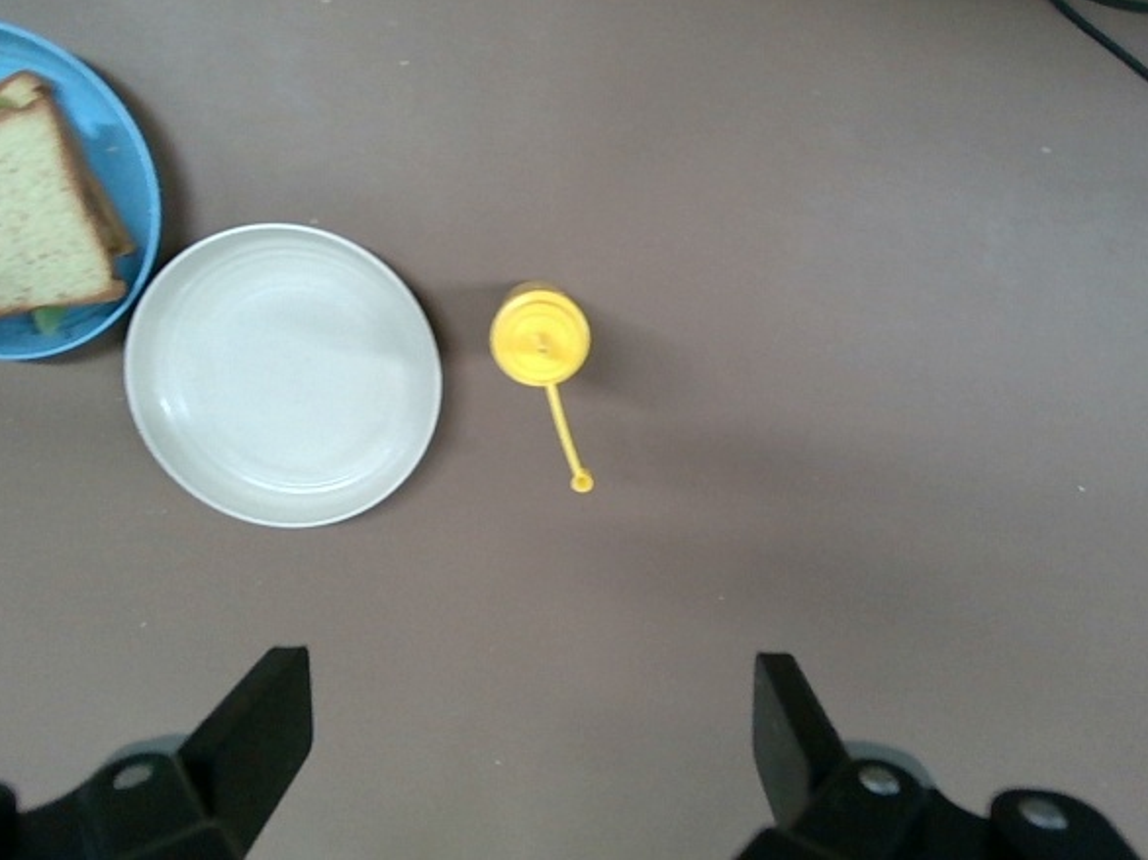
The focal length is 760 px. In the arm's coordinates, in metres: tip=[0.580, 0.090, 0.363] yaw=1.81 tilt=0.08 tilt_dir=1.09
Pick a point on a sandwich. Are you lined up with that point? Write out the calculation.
Sandwich: at (34, 210)
Going straight down, the gripper lands at: (535, 391)
Gap right in the picture: about -0.286 m
Gap up in the picture: about 0.121 m
Picture right, in the arm's axes = (cos(yaw), sin(yaw)) = (cos(1.81), sin(1.81)) = (-0.237, 0.972)
Picture up, in the arm's axes = (-sin(yaw), cos(yaw)) = (-0.972, -0.237)
Move = gap right * picture right + gap up * picture up = -0.286 * (-0.237, 0.972) + 0.121 * (-0.972, -0.237) = (-0.050, -0.307) m
Target = tip + move = (0.580, 0.090) + (-0.050, -0.307) = (0.530, -0.217) m
Length of the move = sqrt((-0.050)^2 + (-0.307)^2) = 0.311 m
Lined up (within 0.02 m)? 0.311 >= 0.02, so no
